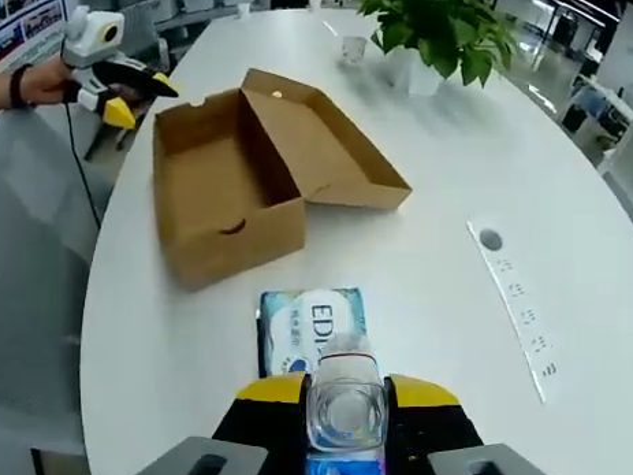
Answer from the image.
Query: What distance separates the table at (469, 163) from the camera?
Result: That's 47.8 centimetres.
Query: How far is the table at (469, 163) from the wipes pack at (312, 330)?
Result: My estimate is 43.7 centimetres.
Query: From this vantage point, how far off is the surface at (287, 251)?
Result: Maybe 34.8 centimetres.
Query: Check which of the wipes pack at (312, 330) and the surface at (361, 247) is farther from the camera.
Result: My answer is the surface at (361, 247).
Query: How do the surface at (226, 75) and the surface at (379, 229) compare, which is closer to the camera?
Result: The surface at (379, 229) is closer.
